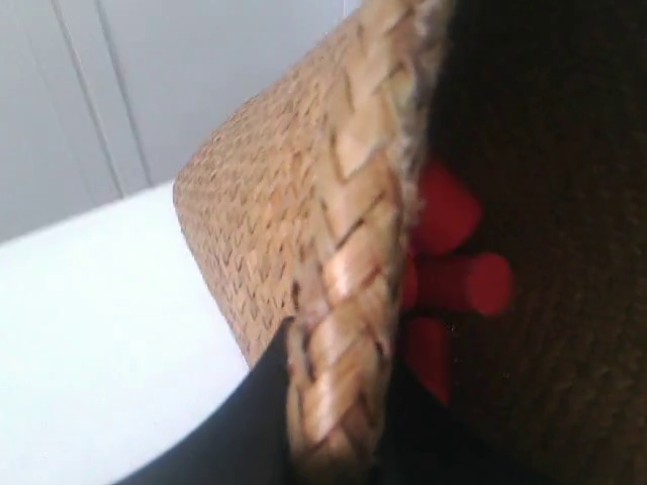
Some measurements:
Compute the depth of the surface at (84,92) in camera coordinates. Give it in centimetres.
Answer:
Roughly 56.1 centimetres
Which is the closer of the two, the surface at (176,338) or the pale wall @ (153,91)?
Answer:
The surface at (176,338)
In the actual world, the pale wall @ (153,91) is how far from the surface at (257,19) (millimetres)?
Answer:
Roughly 155 millimetres
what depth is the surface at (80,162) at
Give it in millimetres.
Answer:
Roughly 603 millimetres
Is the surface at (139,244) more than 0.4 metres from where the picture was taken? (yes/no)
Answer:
Yes
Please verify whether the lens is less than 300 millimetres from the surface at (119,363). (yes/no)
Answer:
No
